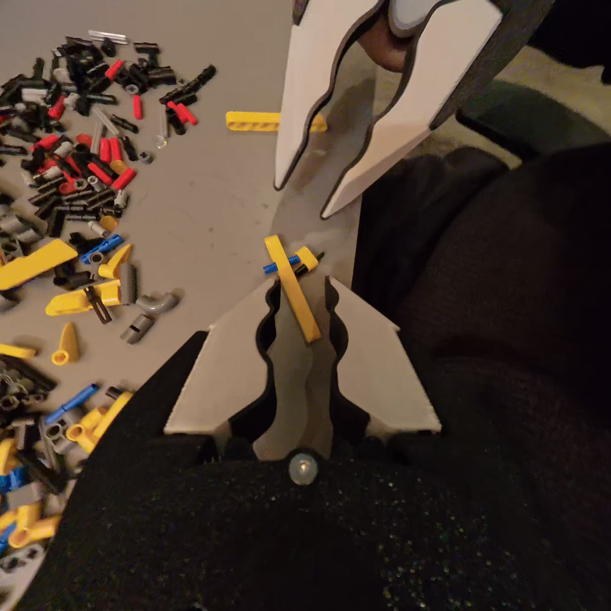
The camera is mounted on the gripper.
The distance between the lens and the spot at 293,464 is 5.4 centimetres.
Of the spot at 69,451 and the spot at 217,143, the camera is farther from the spot at 217,143.
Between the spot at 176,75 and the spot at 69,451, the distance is 24.7 centimetres.
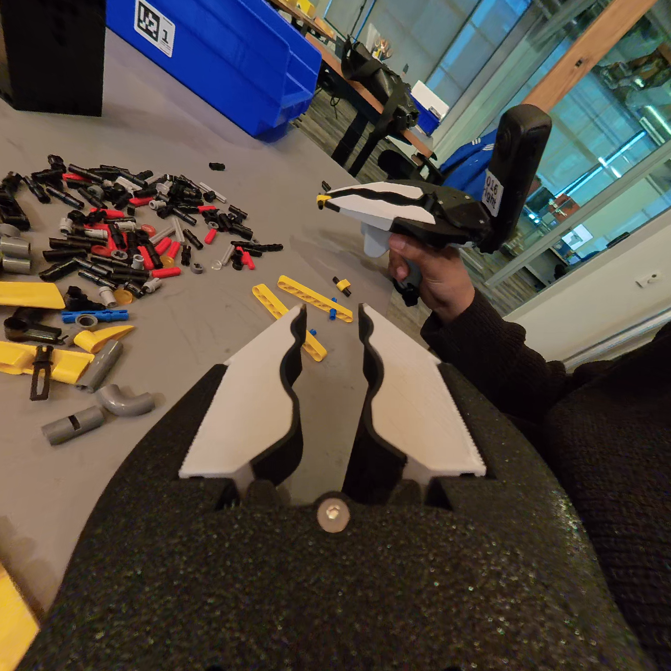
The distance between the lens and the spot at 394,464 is 6.9 centimetres.
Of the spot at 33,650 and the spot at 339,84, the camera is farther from the spot at 339,84.
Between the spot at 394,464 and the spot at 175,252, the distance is 18.4 centimetres.
